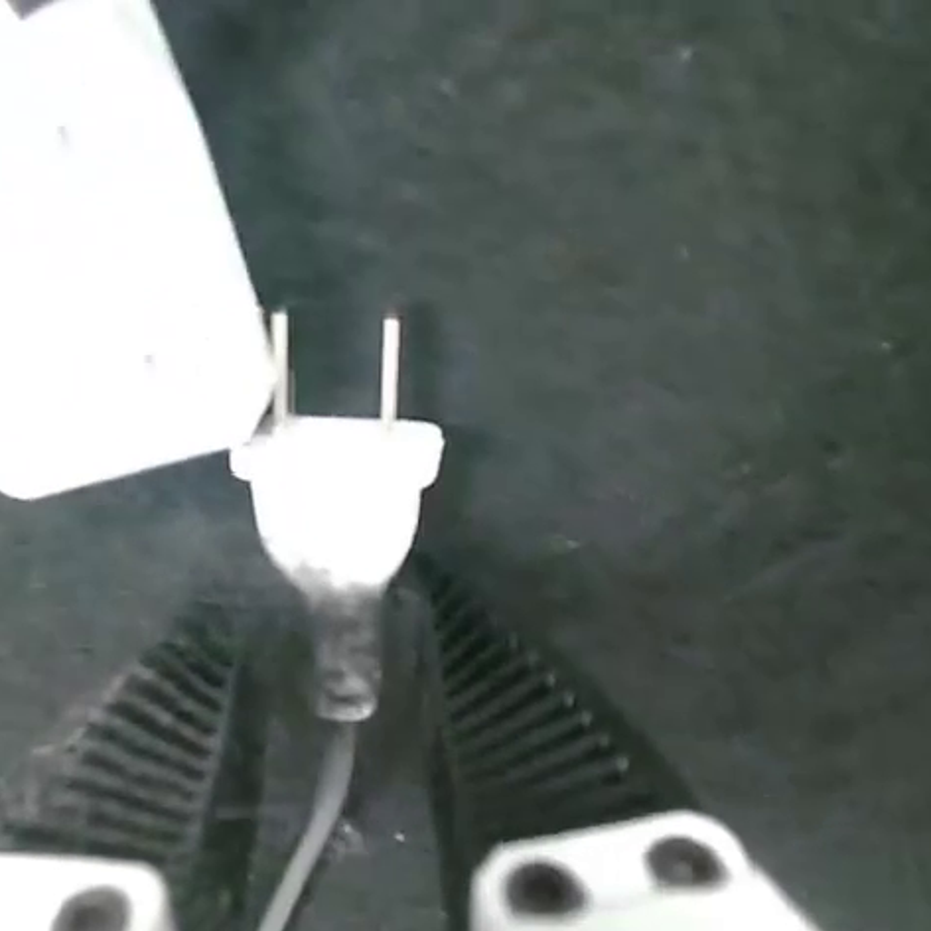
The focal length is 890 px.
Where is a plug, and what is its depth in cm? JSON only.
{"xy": [336, 482], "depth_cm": 10.7}
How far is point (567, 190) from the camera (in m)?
0.101
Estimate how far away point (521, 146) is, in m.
0.099
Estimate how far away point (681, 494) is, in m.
0.117
